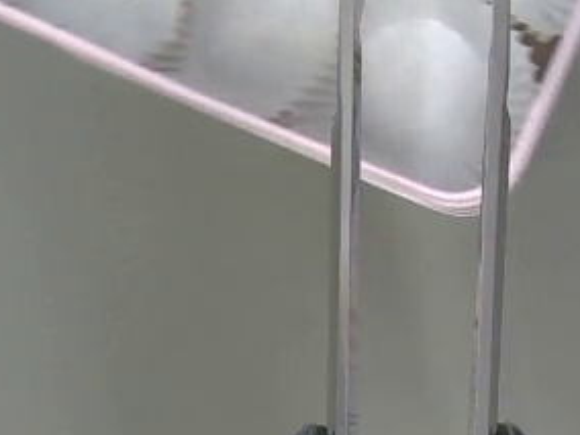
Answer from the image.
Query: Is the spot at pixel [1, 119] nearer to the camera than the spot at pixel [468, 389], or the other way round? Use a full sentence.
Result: Of the spot at pixel [468, 389] and the spot at pixel [1, 119], the shallower in depth is the spot at pixel [468, 389].
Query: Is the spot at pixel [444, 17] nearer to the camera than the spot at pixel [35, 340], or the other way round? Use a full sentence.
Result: Of the spot at pixel [35, 340] and the spot at pixel [444, 17], the shallower in depth is the spot at pixel [444, 17].
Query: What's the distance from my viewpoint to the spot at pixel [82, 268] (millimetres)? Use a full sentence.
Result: The distance between the lens and the spot at pixel [82, 268] is 307 millimeters.
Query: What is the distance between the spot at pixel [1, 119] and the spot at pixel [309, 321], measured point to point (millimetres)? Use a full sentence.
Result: From the spot at pixel [1, 119] to the spot at pixel [309, 321] it is 134 millimeters.
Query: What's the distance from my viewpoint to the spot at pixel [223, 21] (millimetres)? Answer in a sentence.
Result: The distance between the camera and the spot at pixel [223, 21] comes out to 288 millimeters.
